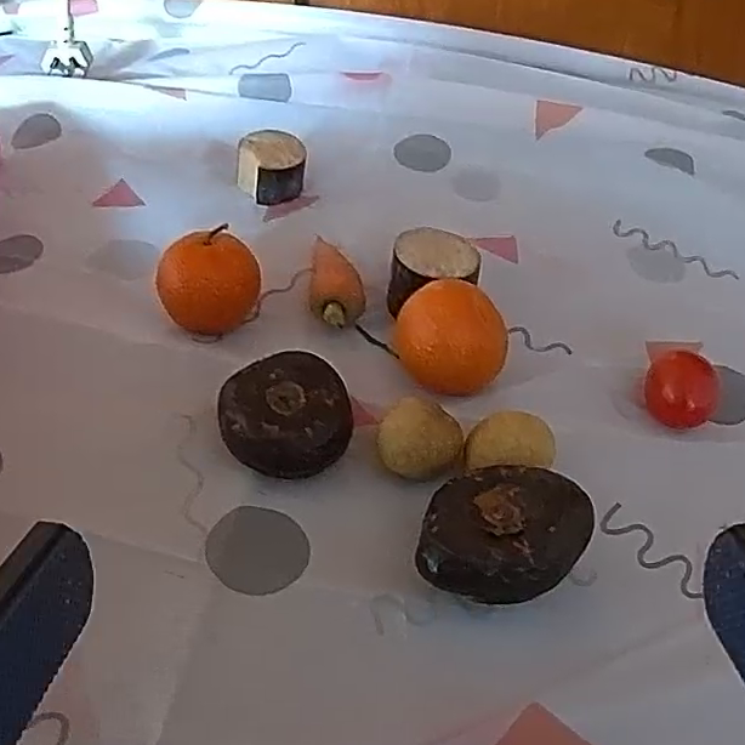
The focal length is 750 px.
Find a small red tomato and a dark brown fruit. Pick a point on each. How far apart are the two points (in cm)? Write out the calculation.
Small red tomato: at (678, 392), depth ~ 25.5 cm
Dark brown fruit: at (280, 409), depth ~ 22.6 cm
Difference across the image ~ 13.8 cm
Depth difference = 25.5 - 22.6 = 2.9 cm
Total distance = sqrt(difference across the image**2 + depth difference**2) = sqrt(13.8**2 + 2.9**2) = 14.1 cm
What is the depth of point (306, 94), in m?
0.405
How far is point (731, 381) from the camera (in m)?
0.284
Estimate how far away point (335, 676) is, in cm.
17.8
